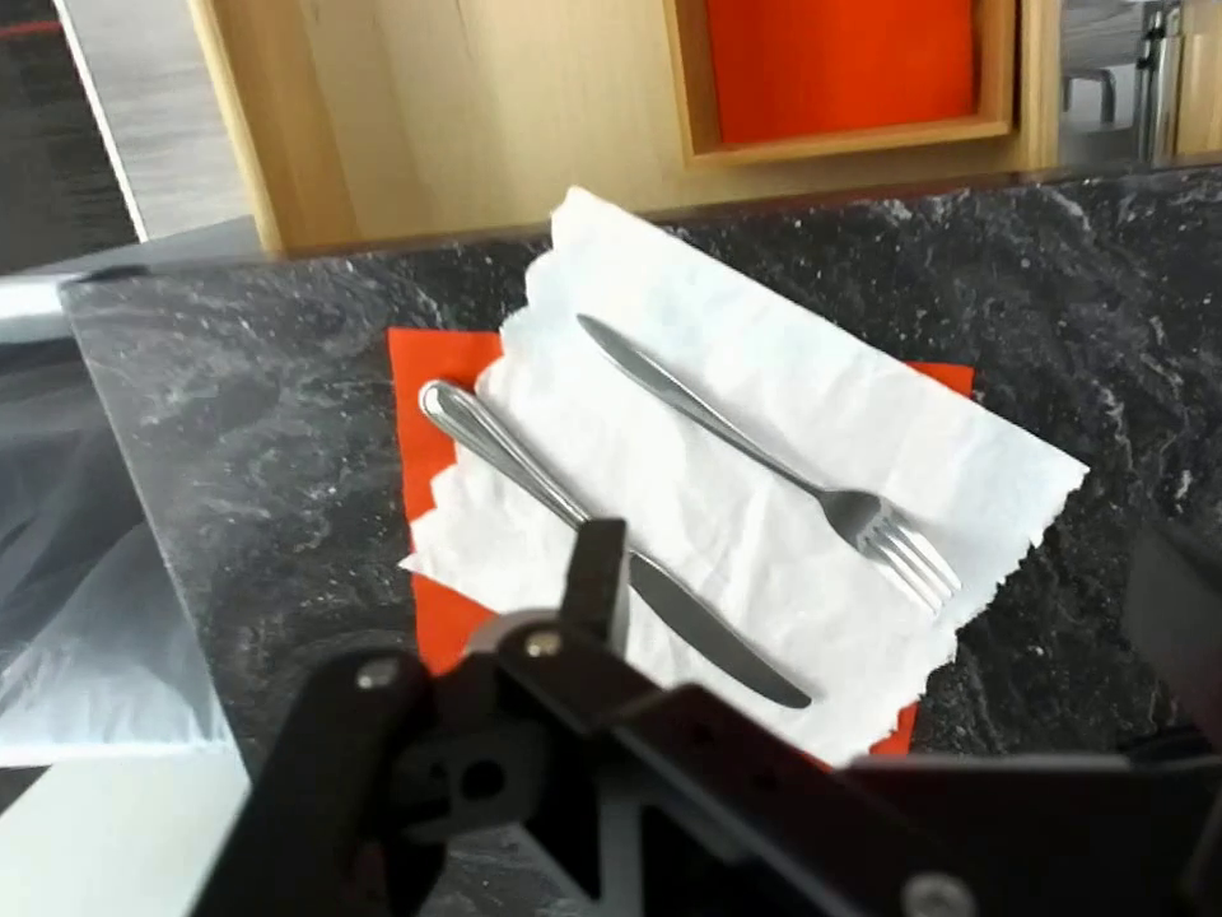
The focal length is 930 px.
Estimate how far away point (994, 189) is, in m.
0.35
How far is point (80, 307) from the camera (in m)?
0.41
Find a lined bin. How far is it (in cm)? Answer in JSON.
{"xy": [28, 511], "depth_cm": 85.6}
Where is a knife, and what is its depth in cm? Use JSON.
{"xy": [704, 625], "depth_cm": 44.1}
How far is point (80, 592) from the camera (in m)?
0.85
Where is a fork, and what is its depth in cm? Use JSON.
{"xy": [862, 516], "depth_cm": 41.1}
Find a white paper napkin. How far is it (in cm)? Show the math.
Position in the image: (1008, 475)
Opposite edges: (496, 364), (964, 624)
Apparent size = √((964 - 496)² + (624 - 364)²) = 535 px
Actual size ≈ 23.8 cm
Depth = focal length · actual size / apparent size = 930 · 23.8 / 535 = 41.4 cm
